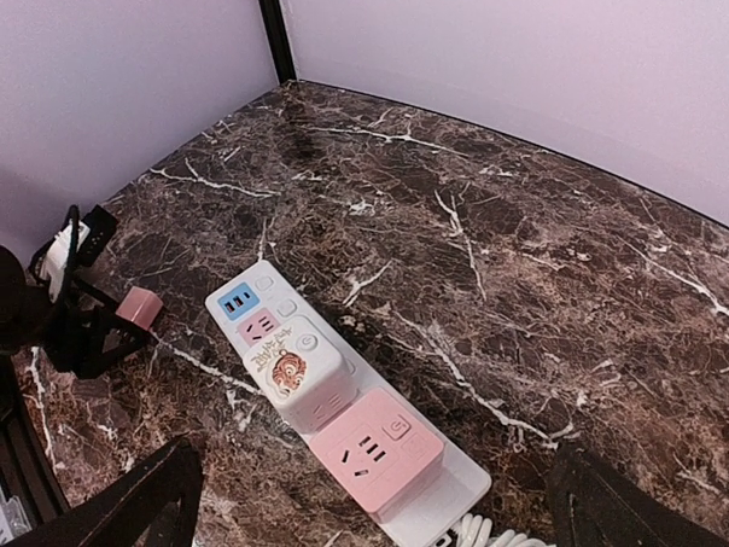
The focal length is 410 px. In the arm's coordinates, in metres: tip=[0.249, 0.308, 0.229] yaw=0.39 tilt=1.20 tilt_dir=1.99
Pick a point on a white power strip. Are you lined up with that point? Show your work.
White power strip: pixel (423, 522)
Spot straight below the gripper: (404, 533)
Gap right in the picture ≈ 0.012 m
Gap up in the picture ≈ 0.008 m
Picture right, in the arm's axes = (cos(yaw), sin(yaw)) = (cos(0.39), sin(0.39)) = (0.925, 0.380)
Picture up, in the arm's axes = (-sin(yaw), cos(yaw)) = (-0.380, 0.925)
Move = gap right × picture right + gap up × picture up = 0.012 × (0.925, 0.380) + 0.008 × (-0.380, 0.925) = (0.008, 0.012) m
Target = tip + move = (0.249, 0.308) + (0.008, 0.012) = (0.257, 0.320) m
Distance to move = √(0.008² + 0.012²) = 0.014 m
Lined up (within 0.02 m)? 0.014 < 0.02, so yes
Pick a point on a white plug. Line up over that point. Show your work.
White plug: pixel (304, 377)
Spot straight below the gripper: (404, 533)
Gap right in the picture ≈ -0.058 m
Gap up in the picture ≈ 0.093 m
Picture right, in the arm's axes = (cos(yaw), sin(yaw)) = (cos(0.39), sin(0.39)) = (0.925, 0.380)
Picture up, in the arm's axes = (-sin(yaw), cos(yaw)) = (-0.380, 0.925)
Move = gap right × picture right + gap up × picture up = -0.058 × (0.925, 0.380) + 0.093 × (-0.380, 0.925) = (-0.089, 0.064) m
Target = tip + move = (0.249, 0.308) + (-0.089, 0.064) = (0.160, 0.372) m
Distance to move = √((-0.089)² + 0.064²) = 0.110 m
Lined up to begin with (within 0.02 m)? 0.110 ≥ 0.02, so no
